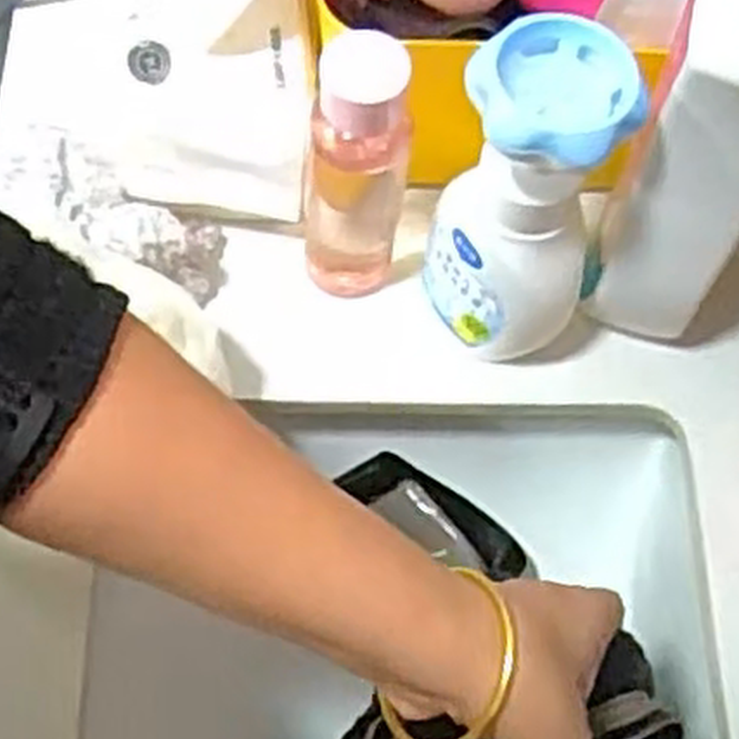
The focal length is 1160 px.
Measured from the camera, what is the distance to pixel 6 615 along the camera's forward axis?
51.6 cm

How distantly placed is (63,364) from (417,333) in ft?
1.015

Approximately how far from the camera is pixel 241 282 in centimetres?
62.2

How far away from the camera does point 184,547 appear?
13.54 inches

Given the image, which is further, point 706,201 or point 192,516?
point 706,201

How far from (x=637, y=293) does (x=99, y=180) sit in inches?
10.63

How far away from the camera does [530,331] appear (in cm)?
57.4

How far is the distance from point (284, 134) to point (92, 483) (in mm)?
283

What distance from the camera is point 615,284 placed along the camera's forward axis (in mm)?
569

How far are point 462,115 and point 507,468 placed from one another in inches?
7.94

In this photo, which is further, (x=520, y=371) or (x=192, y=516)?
(x=520, y=371)

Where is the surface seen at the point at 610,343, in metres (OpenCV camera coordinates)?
(0.128, -0.014, 0.615)

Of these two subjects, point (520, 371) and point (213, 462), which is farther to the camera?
point (520, 371)

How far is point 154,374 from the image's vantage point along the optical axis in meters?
0.340

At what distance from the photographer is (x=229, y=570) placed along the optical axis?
351mm

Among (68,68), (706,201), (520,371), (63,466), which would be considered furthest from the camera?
(68,68)

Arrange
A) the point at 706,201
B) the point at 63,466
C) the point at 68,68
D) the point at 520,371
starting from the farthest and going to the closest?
the point at 68,68
the point at 520,371
the point at 706,201
the point at 63,466

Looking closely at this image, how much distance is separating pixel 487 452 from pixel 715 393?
129 mm

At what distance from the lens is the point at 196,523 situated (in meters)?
0.342

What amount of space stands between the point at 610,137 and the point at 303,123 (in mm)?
176

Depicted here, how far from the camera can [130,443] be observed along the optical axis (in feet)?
1.087

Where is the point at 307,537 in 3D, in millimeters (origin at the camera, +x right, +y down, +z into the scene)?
(-19, 51, 355)

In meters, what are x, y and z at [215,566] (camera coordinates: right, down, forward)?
(-0.046, 0.059, 0.349)
